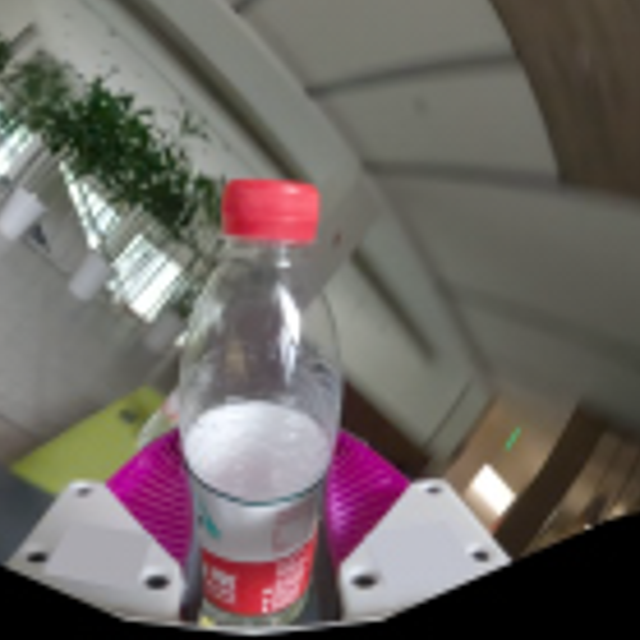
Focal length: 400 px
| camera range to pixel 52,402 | 53.8 inches. |
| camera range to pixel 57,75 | 153.8 inches. |
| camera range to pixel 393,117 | 133.7 inches. |
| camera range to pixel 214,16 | 127.0 inches. |
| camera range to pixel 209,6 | 122.0 inches. |
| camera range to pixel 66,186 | 170.8 inches. |
